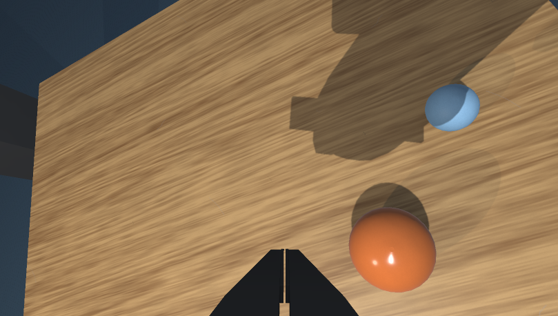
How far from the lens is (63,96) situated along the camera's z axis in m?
0.499

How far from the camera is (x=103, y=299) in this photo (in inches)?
13.72

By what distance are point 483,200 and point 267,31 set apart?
322 mm

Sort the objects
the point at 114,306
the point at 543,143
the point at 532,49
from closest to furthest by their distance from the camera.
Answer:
the point at 543,143
the point at 532,49
the point at 114,306

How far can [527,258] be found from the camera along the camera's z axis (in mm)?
219

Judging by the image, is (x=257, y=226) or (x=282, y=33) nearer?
(x=257, y=226)

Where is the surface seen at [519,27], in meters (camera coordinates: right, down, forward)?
(0.239, -0.130, 0.268)

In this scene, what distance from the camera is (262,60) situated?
0.366m

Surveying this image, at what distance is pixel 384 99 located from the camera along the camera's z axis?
29.5cm

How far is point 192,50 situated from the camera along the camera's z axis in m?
0.416

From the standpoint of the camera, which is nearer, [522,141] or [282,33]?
[522,141]

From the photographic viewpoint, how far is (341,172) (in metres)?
0.289

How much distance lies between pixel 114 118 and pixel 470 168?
484mm

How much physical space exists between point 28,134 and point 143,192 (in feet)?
3.408

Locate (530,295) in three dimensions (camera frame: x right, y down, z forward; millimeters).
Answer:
(199, 109, 212)

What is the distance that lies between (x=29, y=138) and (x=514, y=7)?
56.13 inches

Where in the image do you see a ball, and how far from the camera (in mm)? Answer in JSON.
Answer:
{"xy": [392, 250], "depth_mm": 194}

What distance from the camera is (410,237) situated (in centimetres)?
19.6
